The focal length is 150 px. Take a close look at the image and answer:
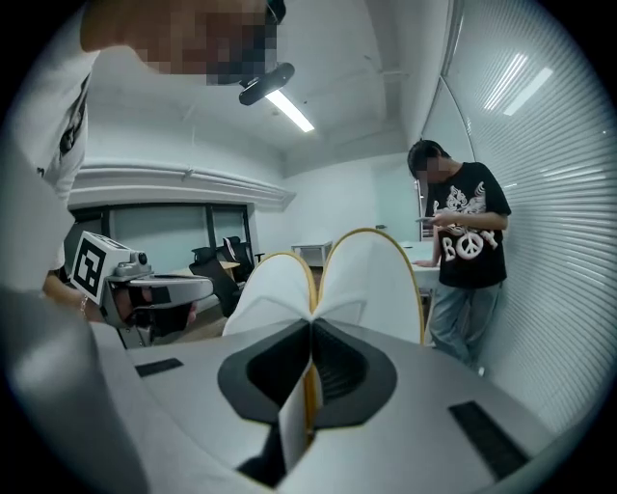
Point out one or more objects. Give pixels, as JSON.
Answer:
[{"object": "person", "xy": [466, 247]}]

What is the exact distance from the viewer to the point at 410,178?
230.8 centimetres

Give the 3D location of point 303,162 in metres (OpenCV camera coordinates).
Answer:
(-0.172, -2.089, 3.319)

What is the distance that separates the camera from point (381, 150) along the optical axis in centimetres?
248.0

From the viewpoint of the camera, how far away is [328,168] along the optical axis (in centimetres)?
305.7

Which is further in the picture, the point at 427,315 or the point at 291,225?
the point at 291,225

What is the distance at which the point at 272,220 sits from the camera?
3477 millimetres

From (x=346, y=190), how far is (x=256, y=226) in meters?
2.081

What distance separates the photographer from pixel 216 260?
5.041 ft

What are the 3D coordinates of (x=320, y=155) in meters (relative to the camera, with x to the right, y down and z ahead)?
(0.245, -2.134, 3.090)

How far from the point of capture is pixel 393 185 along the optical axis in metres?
2.484

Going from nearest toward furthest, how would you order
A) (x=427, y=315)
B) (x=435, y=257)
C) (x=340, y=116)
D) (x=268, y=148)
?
(x=435, y=257), (x=427, y=315), (x=340, y=116), (x=268, y=148)

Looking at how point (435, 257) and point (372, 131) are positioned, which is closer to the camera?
point (435, 257)

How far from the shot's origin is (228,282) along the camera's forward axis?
1473 millimetres

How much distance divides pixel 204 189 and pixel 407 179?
3.656m

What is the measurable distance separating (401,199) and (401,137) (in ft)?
4.309

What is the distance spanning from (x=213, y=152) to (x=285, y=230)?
7.894ft

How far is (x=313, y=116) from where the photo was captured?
7.628ft
